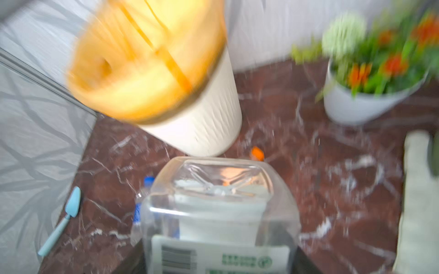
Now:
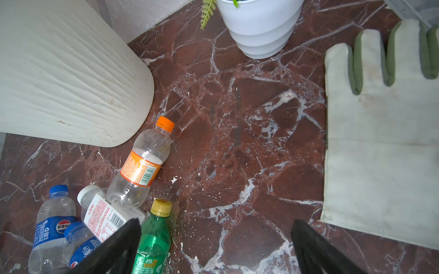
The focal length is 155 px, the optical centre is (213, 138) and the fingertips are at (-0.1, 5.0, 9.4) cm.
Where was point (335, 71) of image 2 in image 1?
[416, 153]
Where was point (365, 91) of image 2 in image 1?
out of view
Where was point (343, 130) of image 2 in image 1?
[419, 202]
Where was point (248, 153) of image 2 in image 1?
[327, 197]
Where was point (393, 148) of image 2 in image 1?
out of view
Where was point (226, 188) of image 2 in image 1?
[304, 220]
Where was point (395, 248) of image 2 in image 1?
out of view
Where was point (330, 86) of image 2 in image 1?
[409, 163]
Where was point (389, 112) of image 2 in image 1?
out of view
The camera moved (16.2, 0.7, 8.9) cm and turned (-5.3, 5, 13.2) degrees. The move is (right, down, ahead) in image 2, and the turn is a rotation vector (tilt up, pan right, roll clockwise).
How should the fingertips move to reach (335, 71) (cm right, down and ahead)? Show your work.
Same point in image 1: (416, 153)
Lens distortion: small
Corrected for the turn = (416, 153) rotated by (5.3, -5, -13.2) degrees = (381, 97)
Parallax in x = 381 - 335 = 46 px
Pixels from centre = 381 - 213 = 168 px
Depth = (focal length * move right - pixels from centre * move ahead) / parallax = (155 * 16.2 - 168 * 8.9) / 46 = (2511 - 1495.2) / 46 = 1015.8 / 46 = 22.1 cm
Right of the camera ~ 17.6 cm
Down from the camera ~ -8.9 cm
From the fingertips = (right, down, depth) - fingertips = (17.6, -8.9, 22.1) - (-0.1, 5.0, 9.4) = (17.7, -13.9, 12.7) cm
Between the fingers? no
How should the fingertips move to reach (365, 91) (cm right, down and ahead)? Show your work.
Same point in image 1: out of view, so can't triangulate
Estimated depth ~ 20.0 cm
Right of the camera ~ 19.7 cm
Down from the camera ~ -5.7 cm
From the fingertips = (right, down, depth) - fingertips = (19.7, -5.7, 20.0) - (-0.1, 5.0, 9.4) = (19.8, -10.7, 10.6) cm
Between the fingers? no
